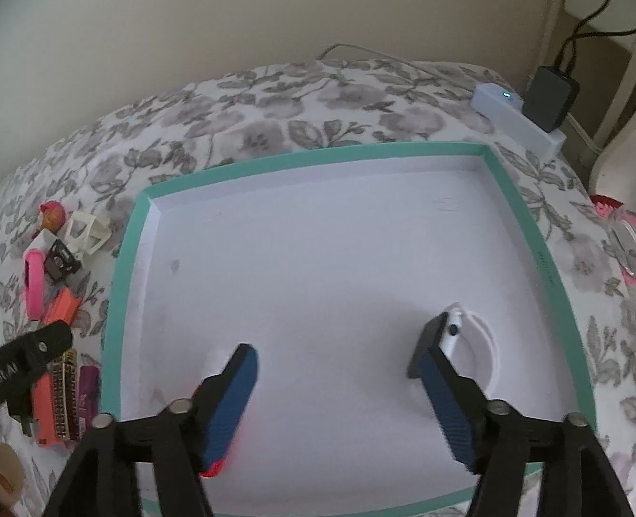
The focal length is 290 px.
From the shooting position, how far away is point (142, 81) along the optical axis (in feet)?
1.24

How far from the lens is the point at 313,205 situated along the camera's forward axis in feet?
0.71

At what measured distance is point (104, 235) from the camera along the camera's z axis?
0.760 feet

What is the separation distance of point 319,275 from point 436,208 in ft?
0.33

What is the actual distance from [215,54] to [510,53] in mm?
490

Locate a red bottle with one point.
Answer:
(211, 470)

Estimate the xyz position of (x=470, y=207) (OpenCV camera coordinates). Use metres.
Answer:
(0.117, -0.041, 0.203)

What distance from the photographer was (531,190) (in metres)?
0.21

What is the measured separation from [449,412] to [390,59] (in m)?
0.45

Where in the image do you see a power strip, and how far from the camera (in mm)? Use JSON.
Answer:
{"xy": [512, 115], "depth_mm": 237}

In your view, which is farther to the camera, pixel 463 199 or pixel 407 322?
pixel 463 199

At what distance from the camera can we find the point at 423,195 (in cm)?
21.1

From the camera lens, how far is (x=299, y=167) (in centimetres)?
21.6

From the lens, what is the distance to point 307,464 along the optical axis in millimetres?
132

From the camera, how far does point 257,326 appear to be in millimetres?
175

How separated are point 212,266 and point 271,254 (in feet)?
0.14

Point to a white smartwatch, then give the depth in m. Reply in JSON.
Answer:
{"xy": [471, 344], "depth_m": 0.150}

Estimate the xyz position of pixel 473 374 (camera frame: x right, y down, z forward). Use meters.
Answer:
(0.090, 0.067, 0.144)

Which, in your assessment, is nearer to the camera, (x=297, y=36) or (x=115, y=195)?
(x=115, y=195)

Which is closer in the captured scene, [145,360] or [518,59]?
[145,360]
